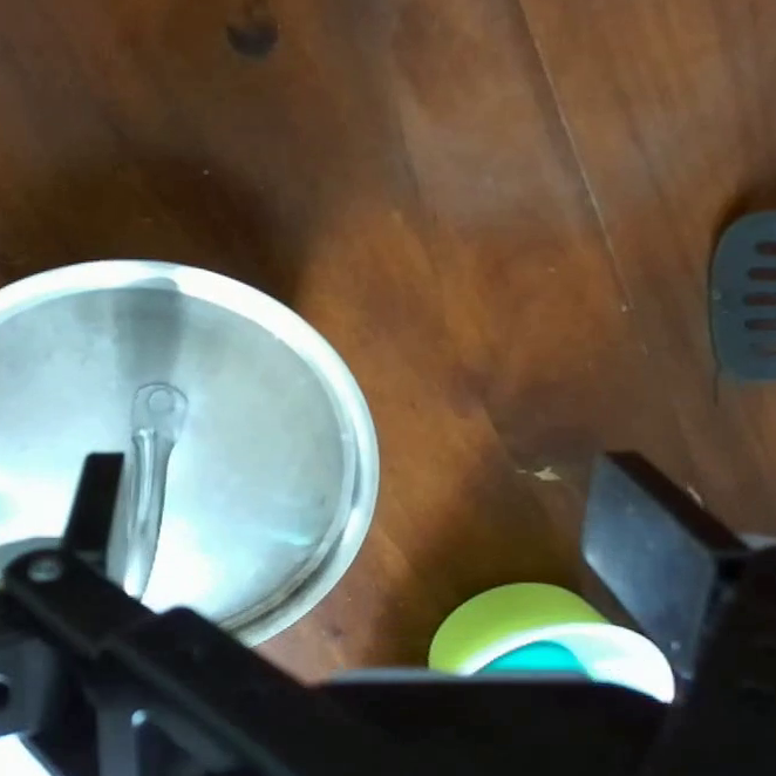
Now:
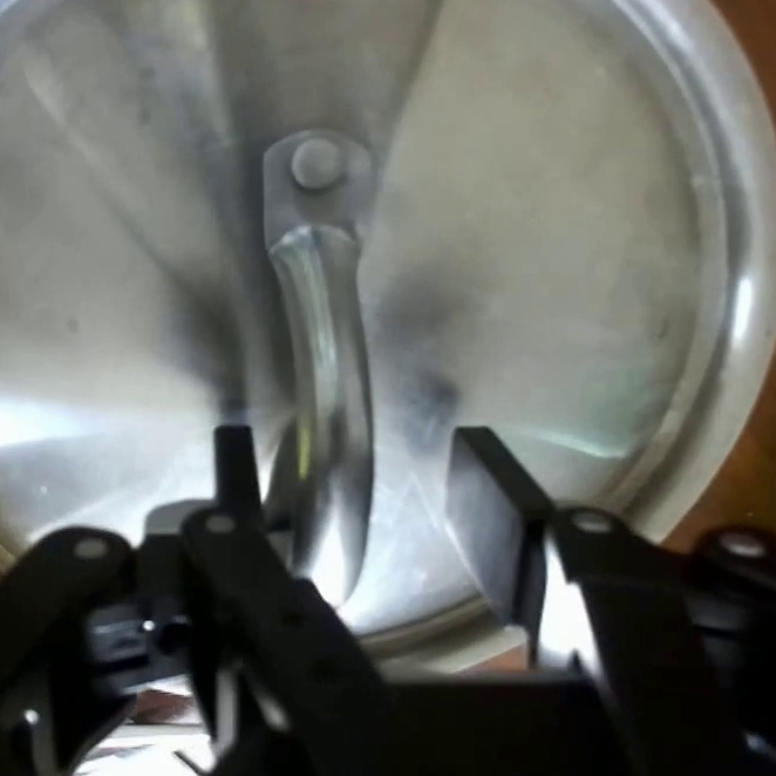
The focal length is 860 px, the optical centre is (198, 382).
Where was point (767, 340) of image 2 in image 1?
[367, 518]
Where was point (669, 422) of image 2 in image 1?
[323, 547]
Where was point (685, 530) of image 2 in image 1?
[360, 609]
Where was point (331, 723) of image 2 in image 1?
on the gripper
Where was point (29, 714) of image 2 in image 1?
on the gripper
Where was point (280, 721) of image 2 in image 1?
on the gripper
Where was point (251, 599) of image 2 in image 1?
on the gripper
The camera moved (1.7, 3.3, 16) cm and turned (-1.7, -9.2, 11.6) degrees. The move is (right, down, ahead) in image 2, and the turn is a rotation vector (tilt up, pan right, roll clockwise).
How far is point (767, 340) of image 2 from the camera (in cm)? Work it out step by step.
Same point in image 1: (367, 518)
Lens distortion: small
Without the rotation = (367, 518) rotated by (1.7, 9.2, -11.6) degrees = (537, 445)
Disparity in x = 537 - 767 = -230 px
Pixels from centre = 537 - 198 = 339 px
Depth = (focal length · move right - pixels from centre · move ahead) / disparity = (860 · 1.7 - 339 · 16) / (-230) = (1462 - 5424) / (-230) = -3962 / (-230) = 17.2 cm
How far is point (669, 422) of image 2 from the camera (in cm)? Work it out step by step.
Same point in image 1: (323, 547)
Lens distortion: small
Without the rotation = (323, 547) rotated by (1.7, 9.2, -11.6) degrees = (496, 483)
Disparity in x = 496 - 669 = -173 px
Pixels from centre = 496 - 198 = 298 px
Depth = (focal length · move right - pixels from centre · move ahead) / disparity = (860 · 1.7 - 298 · 16) / (-173) = (1462 - 4768) / (-173) = -3306 / (-173) = 19.1 cm
